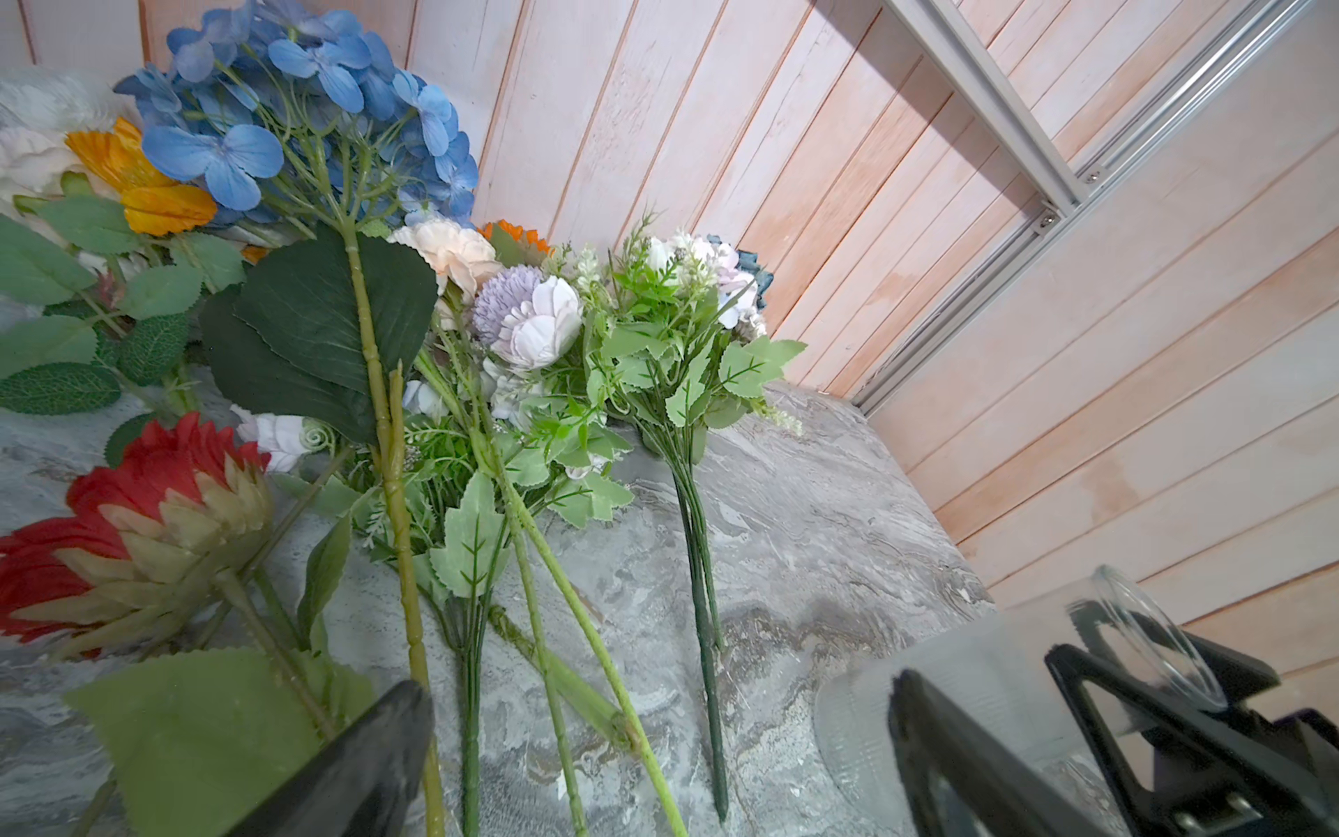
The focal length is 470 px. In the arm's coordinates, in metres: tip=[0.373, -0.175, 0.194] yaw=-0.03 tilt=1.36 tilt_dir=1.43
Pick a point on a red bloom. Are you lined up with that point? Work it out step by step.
Red bloom: at (138, 522)
Spot straight below the gripper: below the image
Gap right in the image: about -0.142 m
Gap up in the image: about 0.067 m
Image right, in the arm's axes = (cos(yaw), sin(yaw)) = (cos(-0.03), sin(-0.03)) = (1.000, -0.030)
Image up, in the arm's axes = (-sin(yaw), cos(yaw)) = (0.030, 1.000)
Move = gap right * image right + gap up * image up = -0.142 * (1.000, -0.030) + 0.067 * (0.030, 1.000) = (-0.140, 0.071) m
Goal = tip + move = (0.373, -0.175) + (-0.140, 0.071) = (0.233, -0.104) m
Distance to move = sqrt((-0.140)^2 + 0.071^2) = 0.157 m
Lined up (within 0.02 m)? 0.157 >= 0.02, so no
